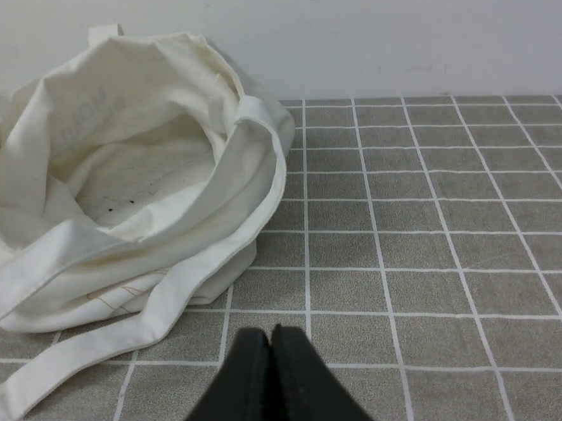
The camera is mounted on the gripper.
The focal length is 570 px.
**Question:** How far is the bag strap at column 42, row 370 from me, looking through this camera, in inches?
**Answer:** 11.5

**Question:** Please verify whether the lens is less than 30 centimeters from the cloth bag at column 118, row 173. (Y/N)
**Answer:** N

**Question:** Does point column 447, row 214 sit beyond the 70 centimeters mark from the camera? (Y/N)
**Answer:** N

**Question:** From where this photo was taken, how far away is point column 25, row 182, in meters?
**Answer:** 0.369

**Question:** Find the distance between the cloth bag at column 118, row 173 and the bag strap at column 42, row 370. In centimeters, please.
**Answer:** 20.5

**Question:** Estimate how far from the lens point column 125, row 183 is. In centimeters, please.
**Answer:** 45.8

